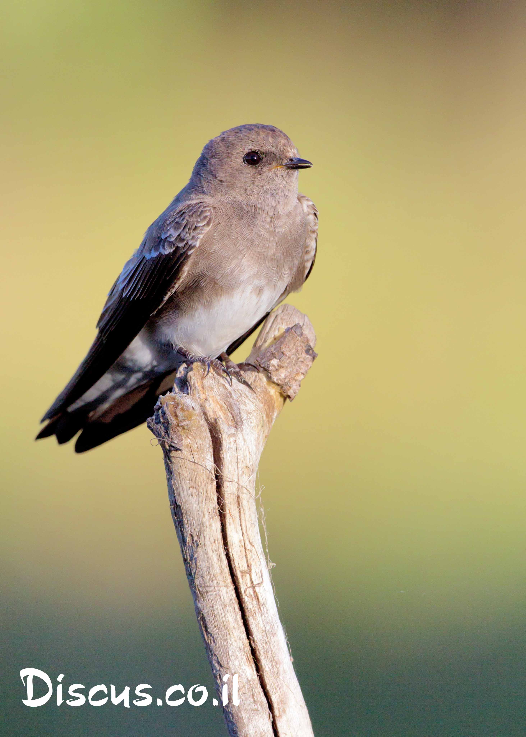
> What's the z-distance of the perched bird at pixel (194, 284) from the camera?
29.6 cm.
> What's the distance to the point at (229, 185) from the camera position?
30.4 cm.
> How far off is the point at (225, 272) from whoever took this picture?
29.3 cm.
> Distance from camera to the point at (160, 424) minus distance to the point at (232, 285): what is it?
-5.7 cm.
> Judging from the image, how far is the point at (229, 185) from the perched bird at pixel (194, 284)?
3.4 cm.
